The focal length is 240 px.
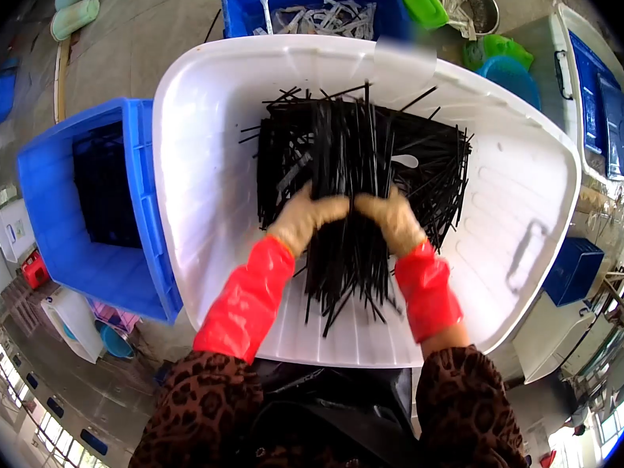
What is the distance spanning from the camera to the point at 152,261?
0.321m

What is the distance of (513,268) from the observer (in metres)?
0.413

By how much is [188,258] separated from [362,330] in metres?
0.389

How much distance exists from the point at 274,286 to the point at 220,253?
0.194 metres

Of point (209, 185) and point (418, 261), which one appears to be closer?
point (418, 261)

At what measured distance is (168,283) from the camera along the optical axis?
37.1cm

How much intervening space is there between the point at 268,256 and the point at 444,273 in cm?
28.0

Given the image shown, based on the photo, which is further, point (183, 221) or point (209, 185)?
point (209, 185)

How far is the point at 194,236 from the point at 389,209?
0.325m

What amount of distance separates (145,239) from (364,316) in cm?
48.0

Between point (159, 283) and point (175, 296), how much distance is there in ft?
0.211

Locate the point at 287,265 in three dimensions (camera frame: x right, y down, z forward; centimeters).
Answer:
(-3.9, 5.0, 38.8)

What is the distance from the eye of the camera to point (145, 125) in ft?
0.844

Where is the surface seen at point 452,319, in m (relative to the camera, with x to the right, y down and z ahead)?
(0.212, 0.125, 0.305)

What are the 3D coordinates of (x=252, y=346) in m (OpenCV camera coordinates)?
(-0.087, 0.164, 0.322)

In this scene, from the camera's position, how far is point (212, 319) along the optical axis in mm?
303

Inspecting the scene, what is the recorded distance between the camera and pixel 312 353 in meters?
0.441

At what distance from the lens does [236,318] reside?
308 millimetres

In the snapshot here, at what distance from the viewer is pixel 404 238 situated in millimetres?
376

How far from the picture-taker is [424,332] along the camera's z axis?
12.82 inches
